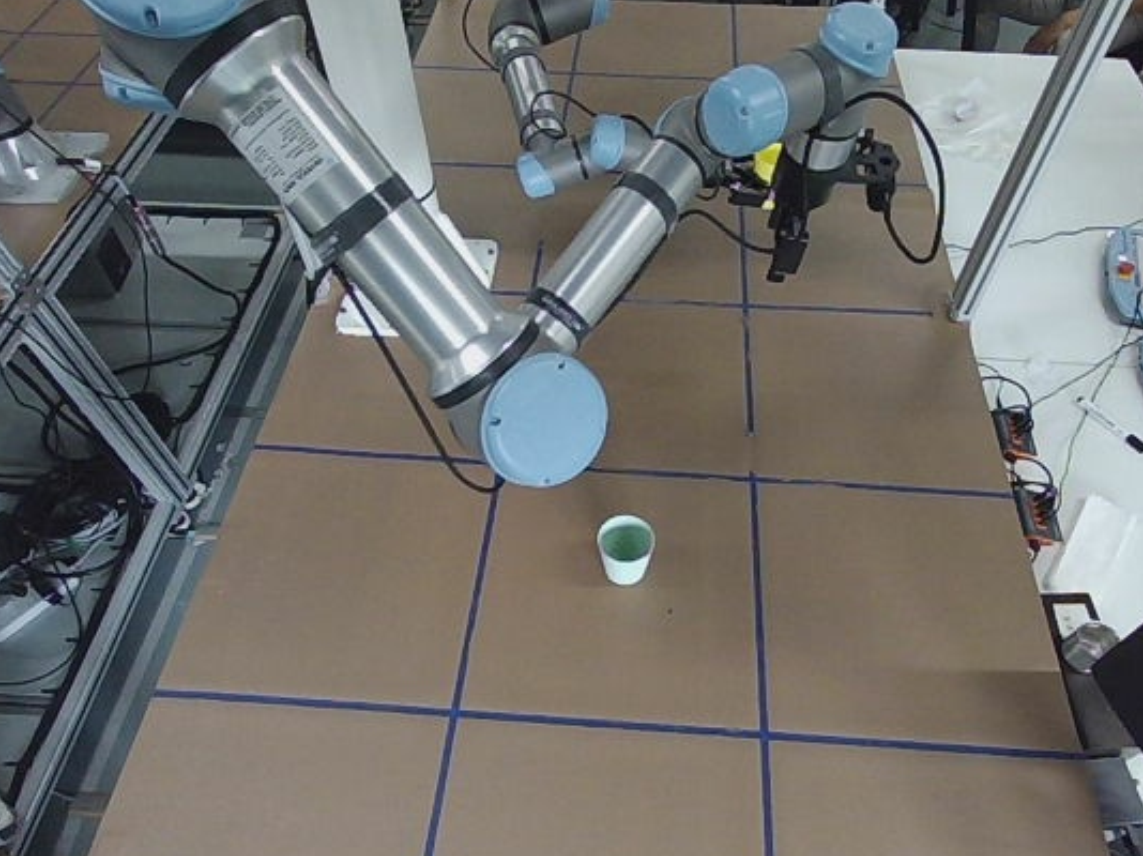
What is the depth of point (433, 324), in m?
0.650
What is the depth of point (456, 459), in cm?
126.2
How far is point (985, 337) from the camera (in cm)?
156.8
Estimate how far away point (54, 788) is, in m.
1.731
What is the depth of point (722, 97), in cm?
75.1
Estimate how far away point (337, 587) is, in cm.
113.1
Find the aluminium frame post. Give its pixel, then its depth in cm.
(1096, 33), 101.7 cm
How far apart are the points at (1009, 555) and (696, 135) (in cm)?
75.1
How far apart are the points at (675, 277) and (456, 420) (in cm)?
93.1
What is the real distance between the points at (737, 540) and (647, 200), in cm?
52.9
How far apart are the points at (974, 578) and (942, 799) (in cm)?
32.9
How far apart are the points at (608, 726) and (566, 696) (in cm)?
6.8
